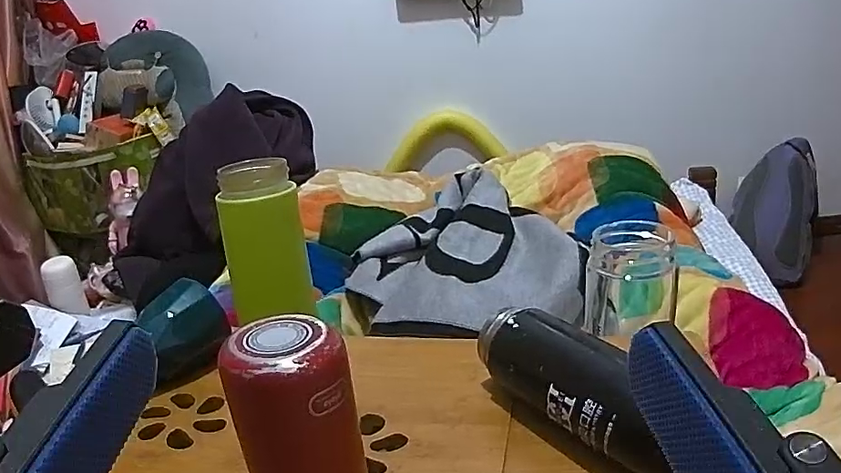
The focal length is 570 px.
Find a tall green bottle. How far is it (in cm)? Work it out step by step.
Location: (261, 225)
Opposite edges: (224, 247), (302, 234)
Size in the image = √((302 - 224)² + (247 - 234)²) = 79 px
True size ≈ 5.9 cm
Distance = focal length × true size / size in the image = 570 × 5.9 / 79 = 42.6 cm
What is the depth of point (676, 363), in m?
0.092
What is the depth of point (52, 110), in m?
1.896
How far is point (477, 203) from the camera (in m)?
0.779
